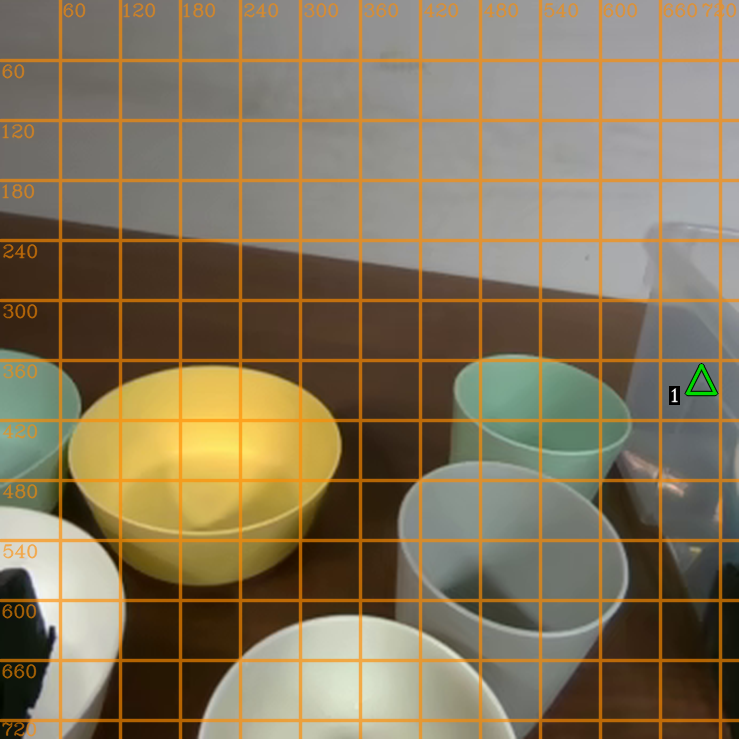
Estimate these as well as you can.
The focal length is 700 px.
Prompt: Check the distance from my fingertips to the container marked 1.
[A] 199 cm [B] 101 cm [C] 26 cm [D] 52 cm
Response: C

